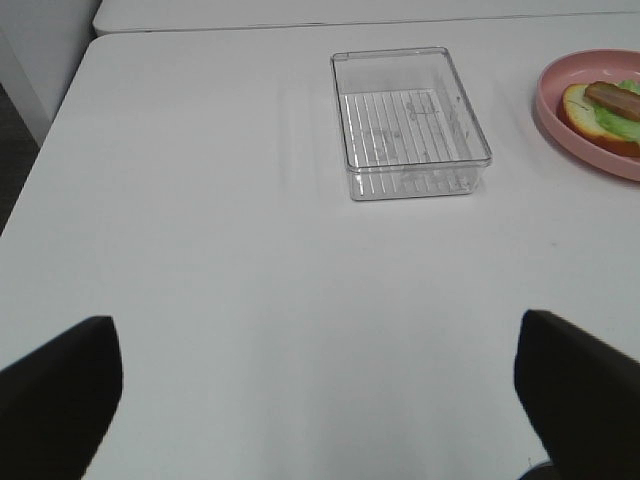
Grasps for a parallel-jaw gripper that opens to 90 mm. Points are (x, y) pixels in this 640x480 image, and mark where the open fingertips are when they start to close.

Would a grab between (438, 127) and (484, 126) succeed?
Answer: Yes

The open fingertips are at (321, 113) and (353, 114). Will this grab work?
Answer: Yes

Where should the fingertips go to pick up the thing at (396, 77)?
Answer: [[433, 112], [476, 107]]

